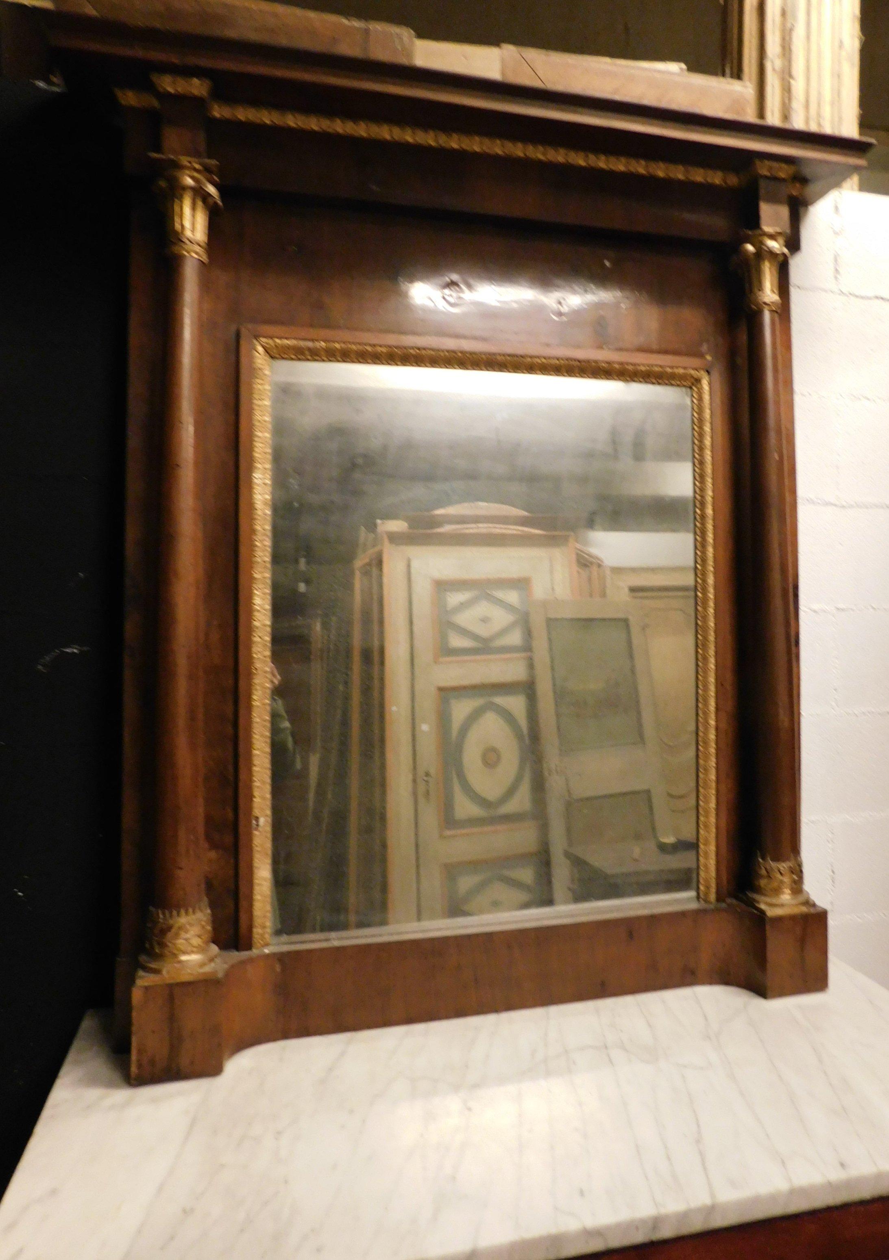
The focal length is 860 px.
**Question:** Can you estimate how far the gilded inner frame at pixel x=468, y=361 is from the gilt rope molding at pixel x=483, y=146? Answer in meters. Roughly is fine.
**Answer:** 0.3 metres

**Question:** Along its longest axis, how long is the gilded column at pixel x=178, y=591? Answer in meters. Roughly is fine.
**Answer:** 1.1 metres

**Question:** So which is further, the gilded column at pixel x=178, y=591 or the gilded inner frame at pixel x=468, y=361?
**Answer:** the gilded inner frame

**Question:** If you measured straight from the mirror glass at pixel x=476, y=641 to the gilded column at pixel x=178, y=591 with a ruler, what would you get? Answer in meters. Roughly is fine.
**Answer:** 0.5 metres

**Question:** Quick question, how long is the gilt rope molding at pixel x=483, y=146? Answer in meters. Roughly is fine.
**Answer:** 1.0 metres

